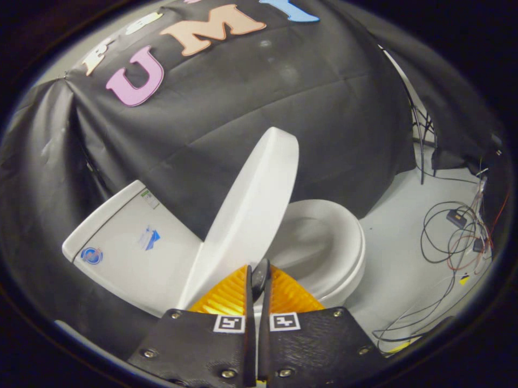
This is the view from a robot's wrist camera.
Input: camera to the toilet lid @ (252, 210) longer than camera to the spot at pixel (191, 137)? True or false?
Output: False
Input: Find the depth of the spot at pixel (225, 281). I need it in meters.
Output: Roughly 0.106 meters
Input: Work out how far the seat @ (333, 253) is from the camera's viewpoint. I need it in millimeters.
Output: Roughly 286 millimeters
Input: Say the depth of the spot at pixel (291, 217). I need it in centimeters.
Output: Roughly 41.3 centimeters
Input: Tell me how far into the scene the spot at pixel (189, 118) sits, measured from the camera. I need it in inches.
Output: Roughly 23.4 inches
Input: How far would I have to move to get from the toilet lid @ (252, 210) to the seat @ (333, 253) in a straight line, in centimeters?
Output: Roughly 23.6 centimeters
